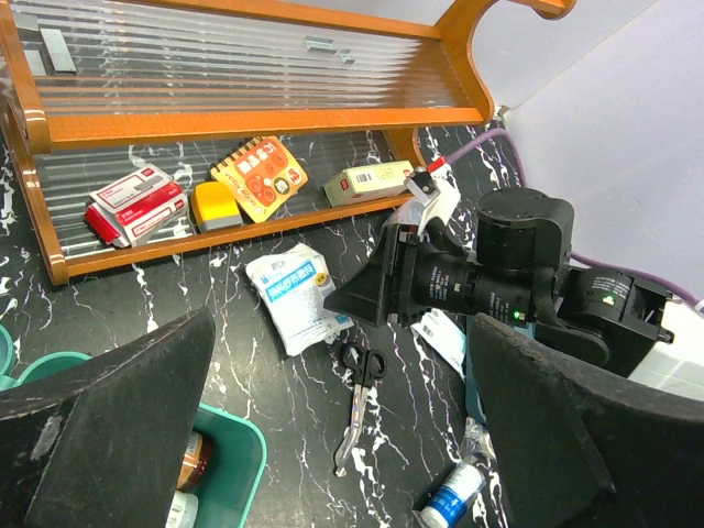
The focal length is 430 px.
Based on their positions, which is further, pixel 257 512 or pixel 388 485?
pixel 388 485

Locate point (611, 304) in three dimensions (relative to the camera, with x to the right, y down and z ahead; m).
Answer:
(0.199, 0.028, 0.318)

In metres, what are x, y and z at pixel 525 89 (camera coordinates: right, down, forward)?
(0.370, -0.362, 0.874)

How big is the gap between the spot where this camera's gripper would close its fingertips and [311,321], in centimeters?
32.7

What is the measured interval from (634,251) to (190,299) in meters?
0.737

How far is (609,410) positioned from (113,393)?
3.62 inches

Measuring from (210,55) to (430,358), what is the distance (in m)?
0.425

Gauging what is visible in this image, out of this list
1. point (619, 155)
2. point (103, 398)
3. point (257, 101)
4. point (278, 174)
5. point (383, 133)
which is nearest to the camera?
point (103, 398)

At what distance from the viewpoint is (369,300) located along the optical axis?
0.428 metres

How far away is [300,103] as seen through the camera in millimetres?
391

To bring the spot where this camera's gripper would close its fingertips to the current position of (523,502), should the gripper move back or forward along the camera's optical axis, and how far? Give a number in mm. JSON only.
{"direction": "back", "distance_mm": 46}

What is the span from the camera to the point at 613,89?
2.524 ft

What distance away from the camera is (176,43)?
1.120 feet

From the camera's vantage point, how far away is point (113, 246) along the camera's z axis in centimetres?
40.4

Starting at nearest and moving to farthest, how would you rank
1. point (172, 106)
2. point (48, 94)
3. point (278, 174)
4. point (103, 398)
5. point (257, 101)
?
point (103, 398) → point (48, 94) → point (172, 106) → point (257, 101) → point (278, 174)

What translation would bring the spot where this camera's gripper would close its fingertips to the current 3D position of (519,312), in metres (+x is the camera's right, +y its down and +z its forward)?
(0.142, 0.018, 0.195)

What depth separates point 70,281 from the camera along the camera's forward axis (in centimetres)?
37.9

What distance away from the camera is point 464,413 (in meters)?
0.561

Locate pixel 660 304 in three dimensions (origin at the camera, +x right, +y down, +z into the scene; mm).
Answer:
(240, 28, 323)

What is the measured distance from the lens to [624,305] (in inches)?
12.50

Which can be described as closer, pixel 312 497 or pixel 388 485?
pixel 312 497

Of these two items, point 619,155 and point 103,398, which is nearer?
point 103,398

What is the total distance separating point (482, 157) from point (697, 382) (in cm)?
57.8

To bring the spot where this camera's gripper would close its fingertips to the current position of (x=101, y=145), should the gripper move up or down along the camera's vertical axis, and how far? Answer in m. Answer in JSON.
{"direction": "up", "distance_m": 0.098}

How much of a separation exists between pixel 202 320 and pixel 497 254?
0.264 m

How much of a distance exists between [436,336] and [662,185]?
0.489 meters

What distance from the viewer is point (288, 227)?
0.490m
